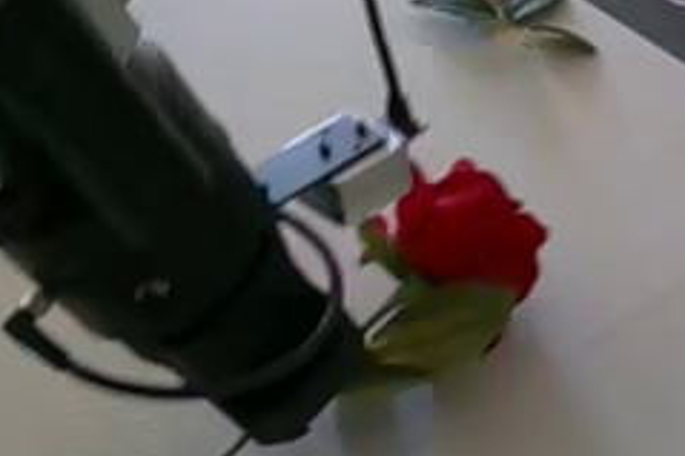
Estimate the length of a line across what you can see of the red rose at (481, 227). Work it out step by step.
Physical size ≈ 5.2 cm
Endpoints: (430, 279), (511, 198)
Size in the image = sqrt((511 - 430)^2 + (279 - 198)^2) = 115 px
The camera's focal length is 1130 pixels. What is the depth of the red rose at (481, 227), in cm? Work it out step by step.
Depth = focal length * physical size / size in the image = 1130 * 5.2 / 115 = 51.1 cm
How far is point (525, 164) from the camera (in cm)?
65.3
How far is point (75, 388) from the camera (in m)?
0.564
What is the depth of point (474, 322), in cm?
52.0
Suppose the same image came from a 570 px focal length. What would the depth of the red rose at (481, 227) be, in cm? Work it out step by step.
Depth = focal length * physical size / size in the image = 570 * 5.2 / 115 = 25.8 cm
